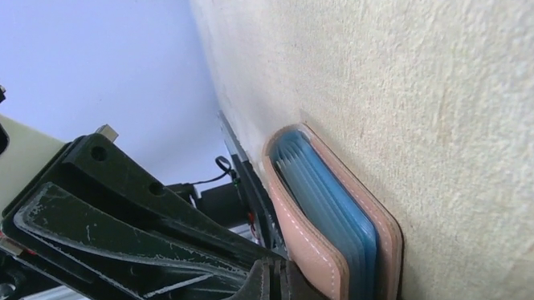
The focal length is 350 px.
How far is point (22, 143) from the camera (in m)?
0.174
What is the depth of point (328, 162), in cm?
12.8
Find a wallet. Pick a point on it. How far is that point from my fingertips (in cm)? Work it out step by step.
Where the fingertips would meet: pixel (278, 250), depth: about 14.8 cm
Wallet: pixel (340, 231), depth: about 10.7 cm
Forward = object depth - fingertip depth = 10.7 - 14.8 = -4.1 cm
Right of the fingertips: about 2.0 cm
Down from the fingertips: about -1.3 cm
Straight-line distance = sqrt(forward^2 + right^2 + down^2) = sqrt((-4.1)^2 + 2.0^2 + (-1.3)^2) = 4.7 cm
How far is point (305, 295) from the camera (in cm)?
9.4
